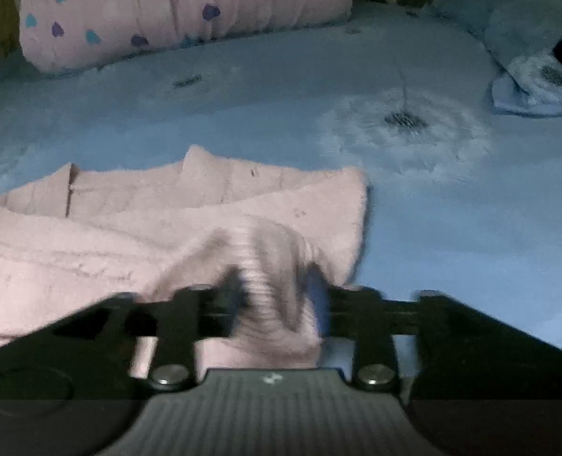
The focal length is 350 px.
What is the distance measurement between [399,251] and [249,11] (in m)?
0.64

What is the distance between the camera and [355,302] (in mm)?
94

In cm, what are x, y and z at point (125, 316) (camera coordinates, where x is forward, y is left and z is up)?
(8.0, 3.9, -2.3)

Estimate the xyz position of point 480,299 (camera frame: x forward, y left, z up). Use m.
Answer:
(0.185, -0.119, -0.046)

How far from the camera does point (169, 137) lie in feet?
1.24

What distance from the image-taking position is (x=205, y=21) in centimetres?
64.8

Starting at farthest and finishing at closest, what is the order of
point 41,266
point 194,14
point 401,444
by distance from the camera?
point 194,14 → point 41,266 → point 401,444

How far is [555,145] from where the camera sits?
26.6cm

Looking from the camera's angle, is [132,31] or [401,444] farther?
[132,31]

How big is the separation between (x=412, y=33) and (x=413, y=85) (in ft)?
0.92

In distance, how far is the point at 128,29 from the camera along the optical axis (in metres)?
0.65

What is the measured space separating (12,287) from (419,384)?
28.6 centimetres

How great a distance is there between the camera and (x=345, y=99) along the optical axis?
15.10 inches

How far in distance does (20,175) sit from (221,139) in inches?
12.04

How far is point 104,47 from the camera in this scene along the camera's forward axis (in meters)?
0.68

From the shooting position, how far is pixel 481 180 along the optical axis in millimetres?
255

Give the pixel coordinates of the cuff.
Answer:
[269,270]

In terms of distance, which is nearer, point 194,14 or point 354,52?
point 354,52
